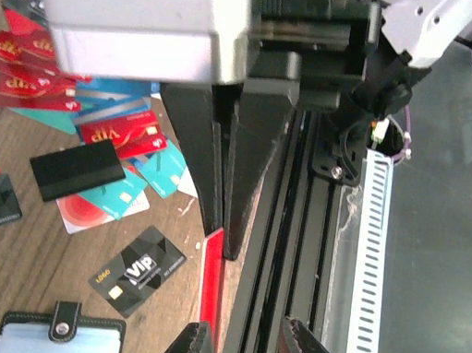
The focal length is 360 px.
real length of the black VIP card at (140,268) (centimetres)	8.4
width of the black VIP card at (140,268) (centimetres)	5.2
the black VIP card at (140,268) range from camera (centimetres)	36.8
